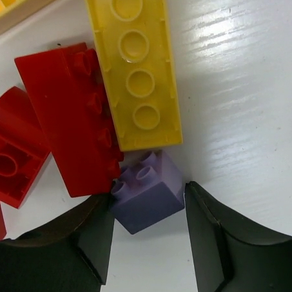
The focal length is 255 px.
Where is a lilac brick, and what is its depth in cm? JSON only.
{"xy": [147, 183], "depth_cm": 11.9}
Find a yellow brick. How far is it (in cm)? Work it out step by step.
Position in the image: (134, 67)
Edges: (101, 71), (172, 62)
Size in the image = √((172 - 101)² + (71 - 62)²) = 72 px
True size ≈ 3.0 cm
Depth = focal length · true size / size in the image = 255 · 3.0 / 72 = 10.6 cm
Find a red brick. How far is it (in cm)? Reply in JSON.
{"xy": [73, 118], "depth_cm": 10.2}
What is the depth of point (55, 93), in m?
0.10
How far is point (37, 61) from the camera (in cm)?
9.1
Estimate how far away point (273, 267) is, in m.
0.05
